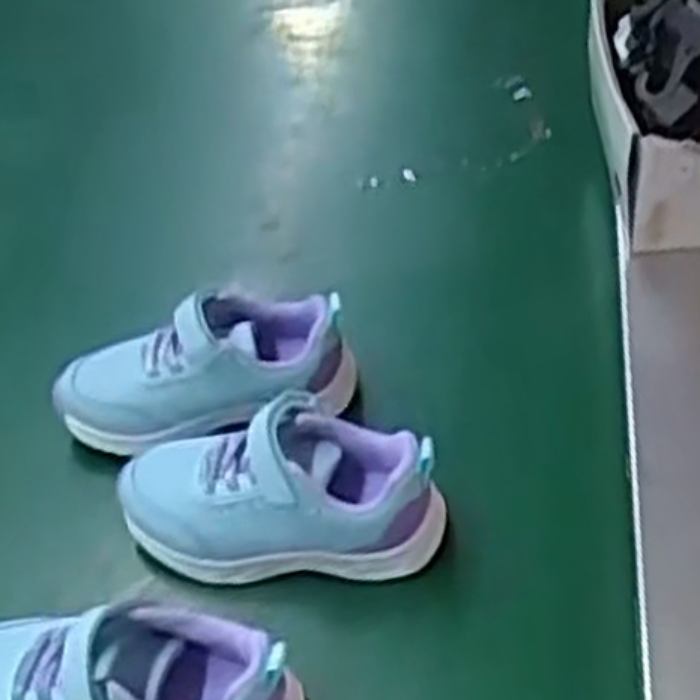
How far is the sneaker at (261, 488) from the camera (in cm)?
61.4
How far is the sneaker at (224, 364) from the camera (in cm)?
67.0
